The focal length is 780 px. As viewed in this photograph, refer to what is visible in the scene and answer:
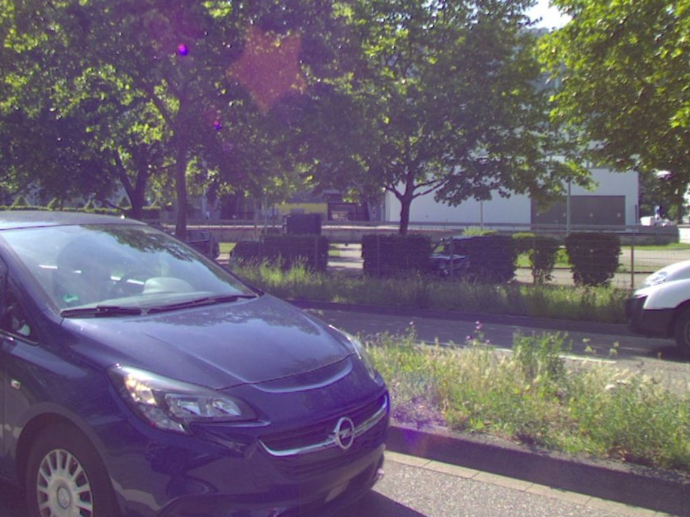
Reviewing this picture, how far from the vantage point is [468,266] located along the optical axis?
23.6 metres

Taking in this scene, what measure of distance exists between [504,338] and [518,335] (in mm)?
510

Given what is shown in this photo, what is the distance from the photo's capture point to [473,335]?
37.3 feet

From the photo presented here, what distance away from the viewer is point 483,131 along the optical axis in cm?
2654

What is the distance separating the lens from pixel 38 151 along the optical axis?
107ft

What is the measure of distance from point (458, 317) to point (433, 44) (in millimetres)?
16489

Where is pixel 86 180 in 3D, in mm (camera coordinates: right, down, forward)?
(-10807, -3161, 31603)

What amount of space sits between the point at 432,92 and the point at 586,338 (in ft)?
44.8

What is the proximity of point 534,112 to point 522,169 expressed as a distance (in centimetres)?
274

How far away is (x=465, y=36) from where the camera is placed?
25.1 m

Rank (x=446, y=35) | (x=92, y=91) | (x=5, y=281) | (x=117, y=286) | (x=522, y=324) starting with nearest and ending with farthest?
(x=117, y=286)
(x=5, y=281)
(x=522, y=324)
(x=92, y=91)
(x=446, y=35)

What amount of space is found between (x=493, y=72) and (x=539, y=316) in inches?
576

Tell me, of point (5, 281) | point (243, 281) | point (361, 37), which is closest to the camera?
point (243, 281)

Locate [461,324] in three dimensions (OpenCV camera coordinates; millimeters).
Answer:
(1875, 1029, 13285)

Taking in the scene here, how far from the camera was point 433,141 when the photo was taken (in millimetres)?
24472

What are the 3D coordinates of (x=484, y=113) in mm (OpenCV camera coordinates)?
(4092, -4244, 23688)

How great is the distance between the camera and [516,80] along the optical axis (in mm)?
23887

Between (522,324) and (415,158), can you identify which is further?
(415,158)

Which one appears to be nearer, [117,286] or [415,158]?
[117,286]

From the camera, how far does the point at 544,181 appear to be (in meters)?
27.6

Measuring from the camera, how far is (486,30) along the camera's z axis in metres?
25.3

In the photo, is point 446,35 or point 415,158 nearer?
point 446,35

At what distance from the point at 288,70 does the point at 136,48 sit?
427cm
